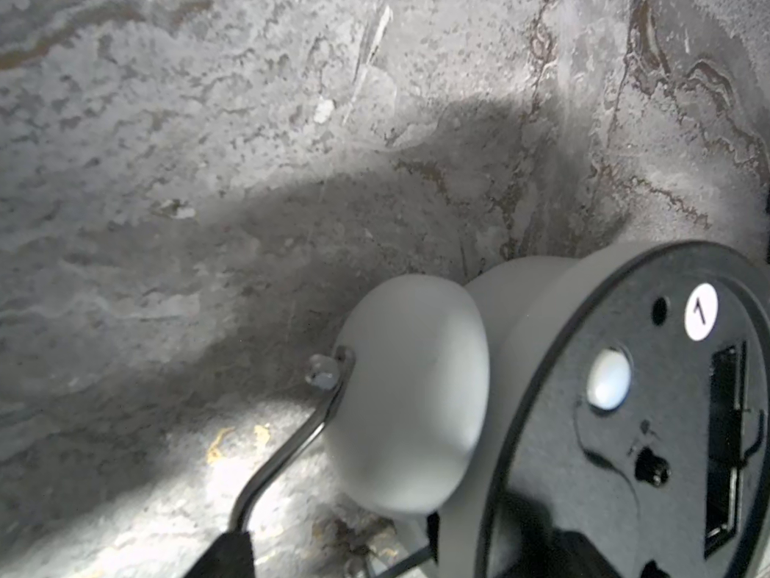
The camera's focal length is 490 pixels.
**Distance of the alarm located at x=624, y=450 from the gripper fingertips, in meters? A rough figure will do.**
0.05 meters.

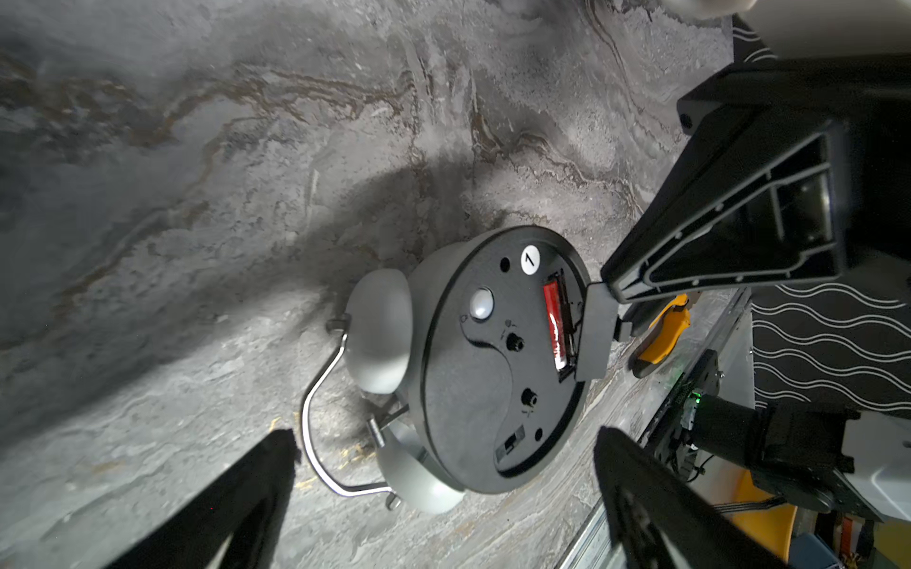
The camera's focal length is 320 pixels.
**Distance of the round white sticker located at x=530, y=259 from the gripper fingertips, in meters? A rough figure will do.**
0.09 meters.

